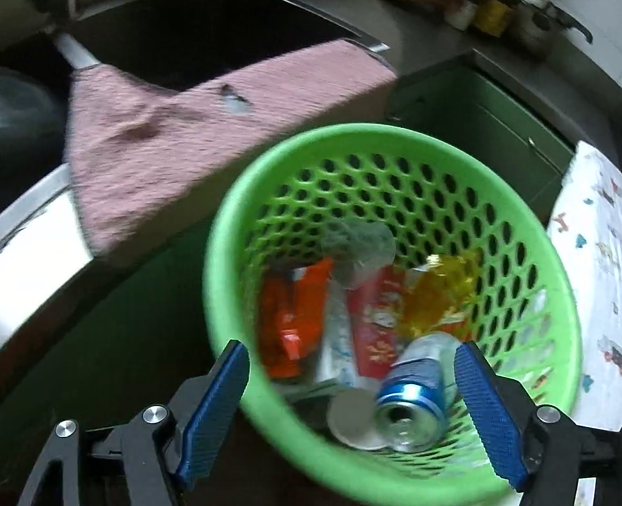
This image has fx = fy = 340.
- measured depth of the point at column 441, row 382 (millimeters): 237
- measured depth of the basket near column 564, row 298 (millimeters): 212
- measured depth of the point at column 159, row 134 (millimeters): 234
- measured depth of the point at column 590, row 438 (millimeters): 54
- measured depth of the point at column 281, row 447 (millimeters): 128
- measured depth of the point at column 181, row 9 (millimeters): 454
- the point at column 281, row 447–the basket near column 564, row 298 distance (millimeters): 234
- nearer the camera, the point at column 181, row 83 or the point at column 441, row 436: point at column 441, row 436
